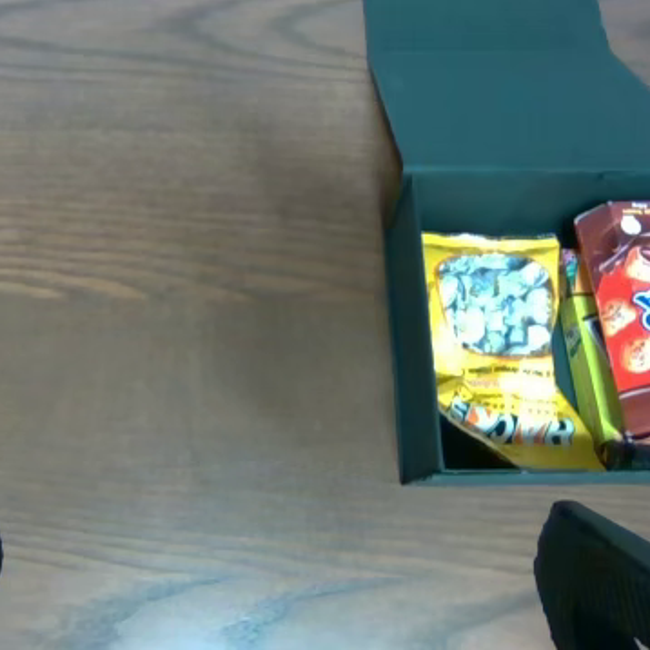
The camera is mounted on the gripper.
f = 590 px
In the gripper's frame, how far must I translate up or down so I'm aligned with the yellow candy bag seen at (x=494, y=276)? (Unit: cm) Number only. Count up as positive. -6.8
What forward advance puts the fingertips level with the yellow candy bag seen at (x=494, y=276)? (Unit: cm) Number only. 28.6
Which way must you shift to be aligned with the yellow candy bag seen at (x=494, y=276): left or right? right
